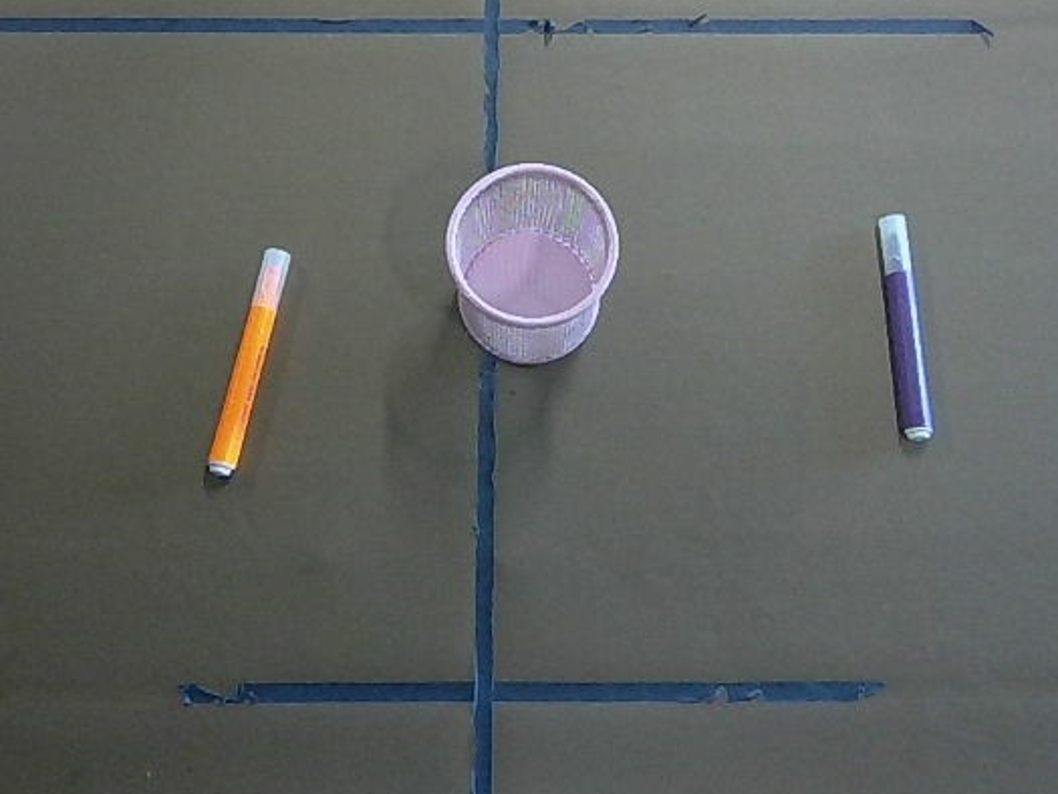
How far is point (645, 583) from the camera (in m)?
0.78
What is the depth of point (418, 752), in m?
0.74
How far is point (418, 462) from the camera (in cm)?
80.0
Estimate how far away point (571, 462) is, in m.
0.80
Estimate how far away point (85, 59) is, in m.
0.89
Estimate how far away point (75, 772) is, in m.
0.74
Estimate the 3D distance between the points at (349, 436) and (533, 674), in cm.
16.6
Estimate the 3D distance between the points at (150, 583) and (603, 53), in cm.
41.6
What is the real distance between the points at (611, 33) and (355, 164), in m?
0.18
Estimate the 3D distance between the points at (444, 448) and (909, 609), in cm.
27.2
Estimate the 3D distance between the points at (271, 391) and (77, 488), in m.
0.12
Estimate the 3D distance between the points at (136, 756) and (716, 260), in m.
0.42
